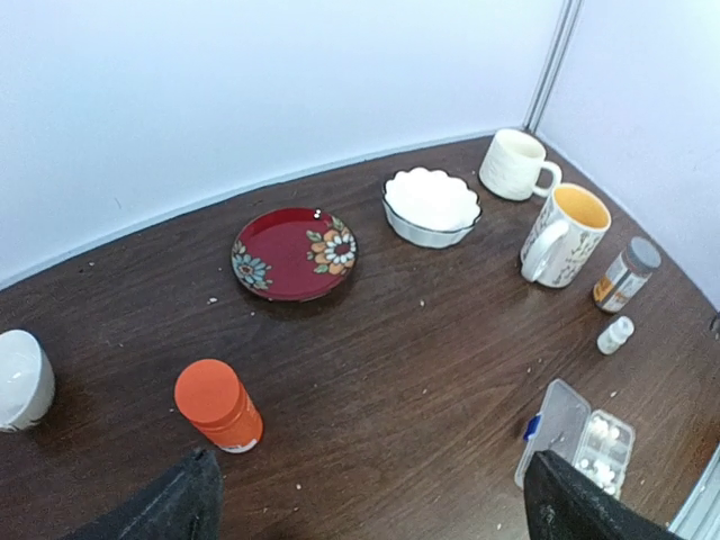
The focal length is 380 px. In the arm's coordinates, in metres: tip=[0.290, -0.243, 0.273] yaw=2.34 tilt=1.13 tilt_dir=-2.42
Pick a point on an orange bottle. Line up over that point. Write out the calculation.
Orange bottle: pixel (210, 396)
Going straight down, the gripper lands at: (343, 527)
Offset right in the image: about -0.105 m
Offset up in the image: about 0.078 m
Image right, in the arm's axes = (cos(yaw), sin(yaw)) = (cos(2.34), sin(2.34)) = (-0.696, 0.718)
Image up, in the arm's axes = (-sin(yaw), cos(yaw)) = (-0.718, -0.696)
Move = offset right * image right + offset up * image up = -0.105 * (-0.696, 0.718) + 0.078 * (-0.718, -0.696) = (0.017, -0.130) m
New position = tip + move = (0.290, -0.243) + (0.017, -0.130) = (0.307, -0.373) m
Length of the move = sqrt(0.017^2 + (-0.130)^2) = 0.131 m
Lined up before the move (within 0.02 m)? 0.131 >= 0.02, so no
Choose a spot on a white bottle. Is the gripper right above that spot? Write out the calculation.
White bottle: pixel (615, 334)
Going straight down, the gripper lands at: (343, 527)
Offset right in the image: about 0.326 m
Offset up in the image: about 0.195 m
Image right, in the arm's axes = (cos(yaw), sin(yaw)) = (cos(2.34), sin(2.34)) = (-0.696, 0.718)
Image up, in the arm's axes = (-sin(yaw), cos(yaw)) = (-0.718, -0.696)
Move = offset right * image right + offset up * image up = 0.326 * (-0.696, 0.718) + 0.195 * (-0.718, -0.696) = (-0.367, 0.098) m
New position = tip + move = (0.290, -0.243) + (-0.367, 0.098) = (-0.077, -0.145) m
Length of the move = sqrt((-0.367)^2 + 0.098^2) = 0.380 m
Lined up (within 0.02 m)? 0.380 >= 0.02, so no
